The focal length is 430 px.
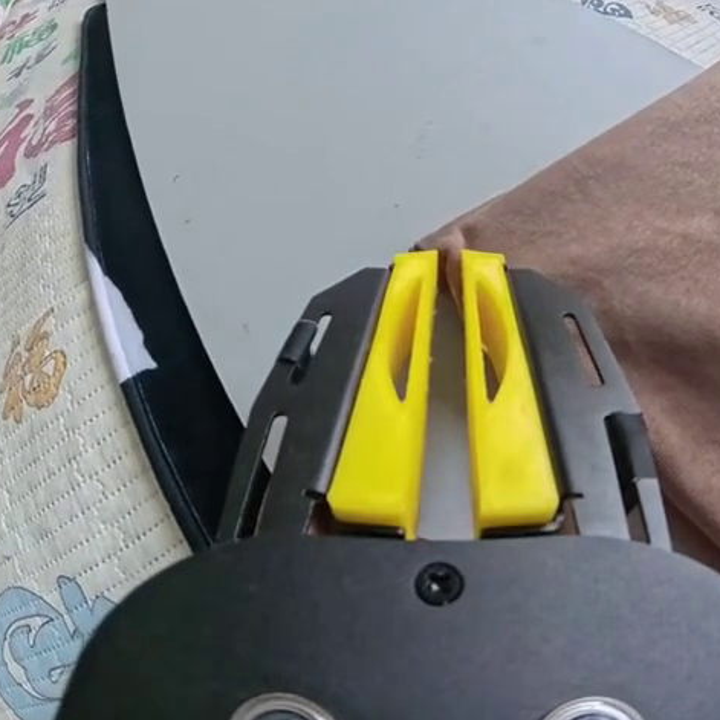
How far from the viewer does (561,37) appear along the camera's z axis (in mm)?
266

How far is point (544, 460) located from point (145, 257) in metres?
0.25

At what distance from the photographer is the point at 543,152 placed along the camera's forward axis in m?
0.22

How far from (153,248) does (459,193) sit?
18.5cm

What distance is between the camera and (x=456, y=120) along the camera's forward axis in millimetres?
242

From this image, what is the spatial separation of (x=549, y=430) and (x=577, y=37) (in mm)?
375

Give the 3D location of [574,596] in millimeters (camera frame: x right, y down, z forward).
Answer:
(25, 33, 48)

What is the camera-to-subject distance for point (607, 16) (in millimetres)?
274

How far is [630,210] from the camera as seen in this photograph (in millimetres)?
183

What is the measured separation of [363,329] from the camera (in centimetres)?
9.6

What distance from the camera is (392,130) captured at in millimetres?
247

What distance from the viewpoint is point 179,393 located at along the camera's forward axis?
20.7cm

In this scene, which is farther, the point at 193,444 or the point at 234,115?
the point at 234,115

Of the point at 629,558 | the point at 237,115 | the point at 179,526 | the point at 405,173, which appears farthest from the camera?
the point at 237,115

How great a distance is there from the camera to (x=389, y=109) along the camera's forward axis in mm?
255

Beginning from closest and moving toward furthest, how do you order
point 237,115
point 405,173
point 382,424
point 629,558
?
point 629,558
point 382,424
point 405,173
point 237,115

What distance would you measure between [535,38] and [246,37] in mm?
279

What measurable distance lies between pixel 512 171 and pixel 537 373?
18.2cm

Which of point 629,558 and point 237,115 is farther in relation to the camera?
point 237,115

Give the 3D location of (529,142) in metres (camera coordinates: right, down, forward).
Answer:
(0.102, -0.131, 0.224)

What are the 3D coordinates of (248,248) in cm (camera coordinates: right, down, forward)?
(-6.2, -5.8, 22.8)

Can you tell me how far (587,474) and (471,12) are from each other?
1.358 ft

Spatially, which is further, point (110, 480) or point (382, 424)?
point (110, 480)
